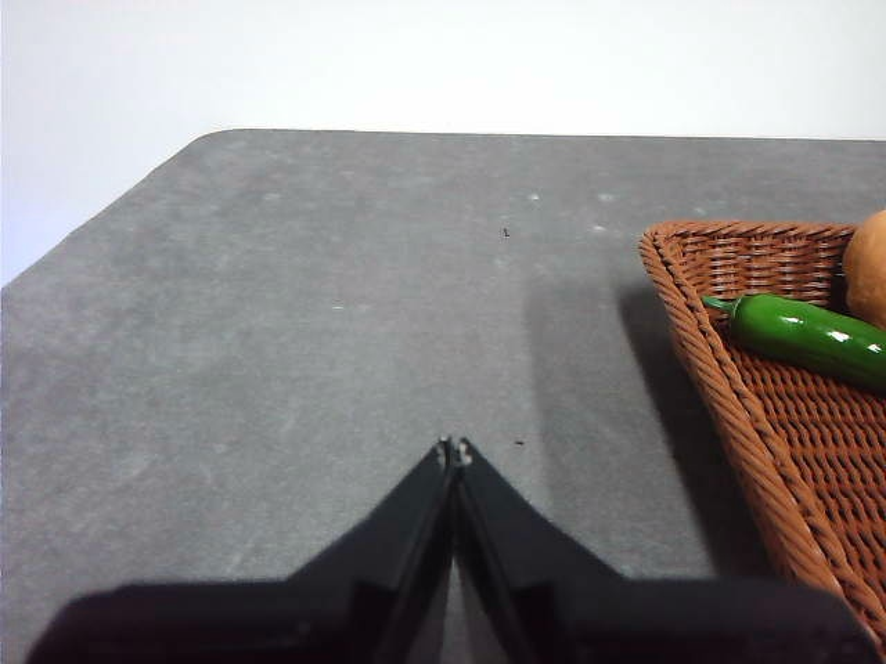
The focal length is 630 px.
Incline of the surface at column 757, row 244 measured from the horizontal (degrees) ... 79 deg
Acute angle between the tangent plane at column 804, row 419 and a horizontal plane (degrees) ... 1 deg
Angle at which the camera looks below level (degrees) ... 33 deg
